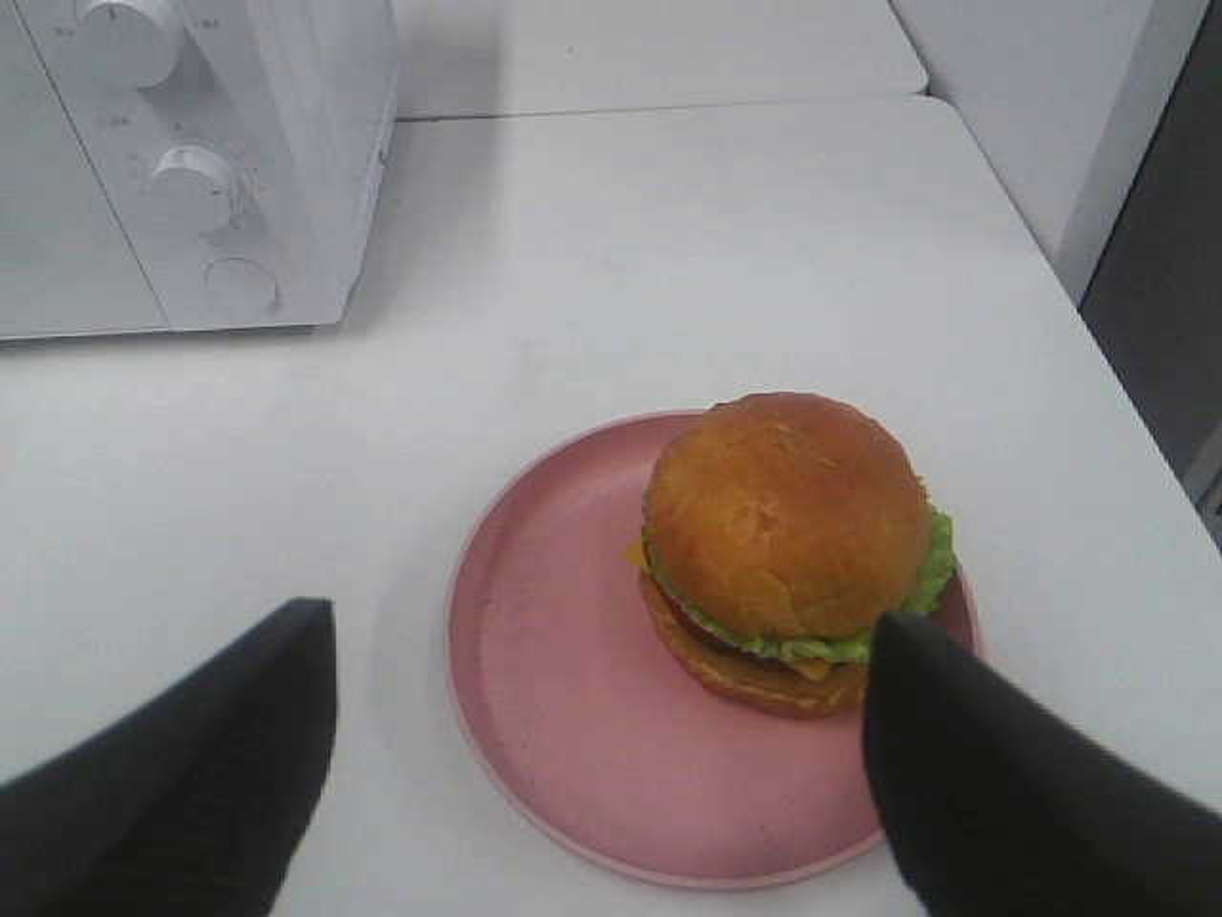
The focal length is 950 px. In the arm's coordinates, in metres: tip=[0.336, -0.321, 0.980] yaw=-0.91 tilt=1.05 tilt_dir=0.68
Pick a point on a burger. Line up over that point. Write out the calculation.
Burger: pixel (789, 547)
Spot straight below the gripper: below the image
Gap right in the image ≈ 0.055 m
Gap up in the image ≈ 0.109 m
Image right, in the arm's axes = (cos(yaw), sin(yaw)) = (cos(-0.91), sin(-0.91)) = (0.614, -0.790)
Image up, in the arm's axes = (-sin(yaw), cos(yaw)) = (0.790, 0.614)
Move = gap right * image right + gap up * image up = 0.055 * (0.614, -0.790) + 0.109 * (0.790, 0.614) = (0.120, 0.023) m
Goal = tip + move = (0.336, -0.321) + (0.120, 0.023) = (0.456, -0.298) m
Length of the move = sqrt(0.120^2 + 0.023^2) = 0.122 m
Lined up before moving (within 0.02 m)? 0.122 >= 0.02, so no
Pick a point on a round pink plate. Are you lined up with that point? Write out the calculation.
Round pink plate: pixel (543, 700)
Spot straight below the gripper: below the image
Gap right in the image ≈ -0.028 m
Gap up in the image ≈ 0.095 m
Image right, in the arm's axes = (cos(yaw), sin(yaw)) = (cos(-0.91), sin(-0.91)) = (0.614, -0.790)
Image up, in the arm's axes = (-sin(yaw), cos(yaw)) = (0.790, 0.614)
Move = gap right * image right + gap up * image up = -0.028 * (0.614, -0.790) + 0.095 * (0.790, 0.614) = (0.058, 0.080) m
Goal = tip + move = (0.336, -0.321) + (0.058, 0.080) = (0.394, -0.241) m
Length of the move = sqrt(0.058^2 + 0.080^2) = 0.099 m
Lined up (within 0.02 m)? 0.099 >= 0.02, so no
